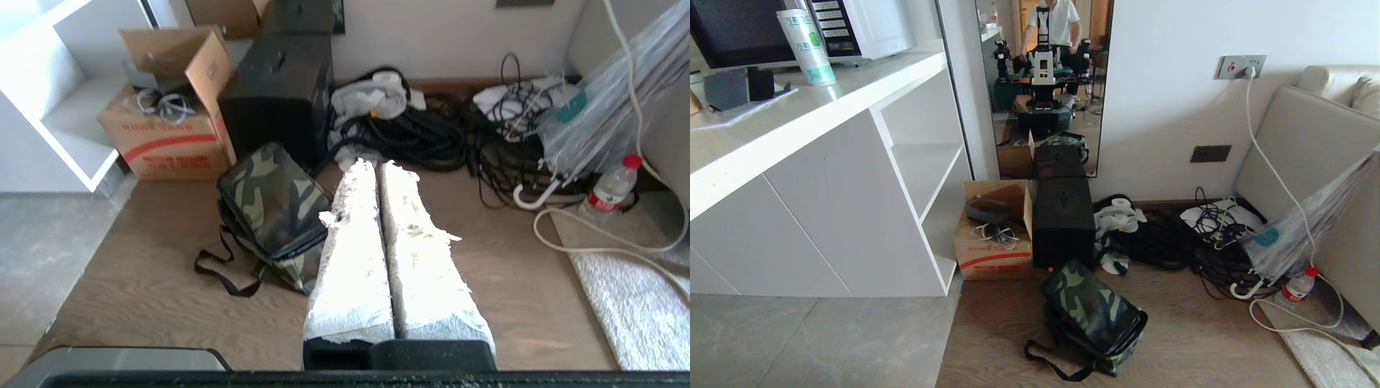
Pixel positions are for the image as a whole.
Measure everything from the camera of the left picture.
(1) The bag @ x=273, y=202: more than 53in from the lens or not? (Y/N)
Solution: N.
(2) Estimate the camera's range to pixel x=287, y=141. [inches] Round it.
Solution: Approx. 39in.
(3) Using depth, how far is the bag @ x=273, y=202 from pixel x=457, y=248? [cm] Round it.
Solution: Approx. 45cm.
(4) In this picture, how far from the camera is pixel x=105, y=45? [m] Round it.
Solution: Approx. 1.19m.
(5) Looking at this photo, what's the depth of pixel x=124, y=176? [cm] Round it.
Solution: Approx. 107cm.
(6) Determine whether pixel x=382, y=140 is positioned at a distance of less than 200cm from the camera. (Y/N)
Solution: Y.
